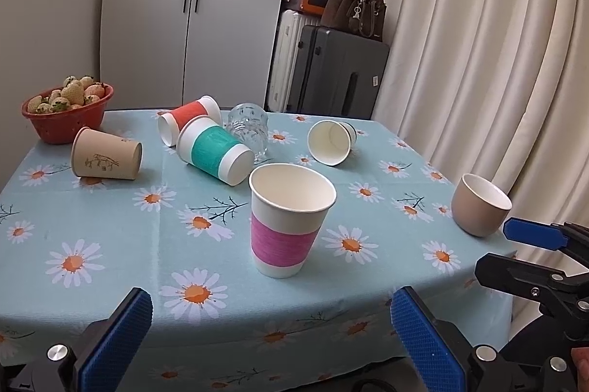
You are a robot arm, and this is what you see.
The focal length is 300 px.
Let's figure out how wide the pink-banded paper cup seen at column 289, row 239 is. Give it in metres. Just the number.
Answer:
0.060
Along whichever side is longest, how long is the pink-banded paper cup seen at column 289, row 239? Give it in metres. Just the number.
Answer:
0.104
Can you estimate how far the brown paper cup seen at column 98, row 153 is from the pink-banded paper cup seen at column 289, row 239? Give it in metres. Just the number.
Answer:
0.267
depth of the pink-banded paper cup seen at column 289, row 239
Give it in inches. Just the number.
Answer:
9.7
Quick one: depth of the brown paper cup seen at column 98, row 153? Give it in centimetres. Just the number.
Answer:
33.0
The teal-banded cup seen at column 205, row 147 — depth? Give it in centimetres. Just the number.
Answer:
37.4
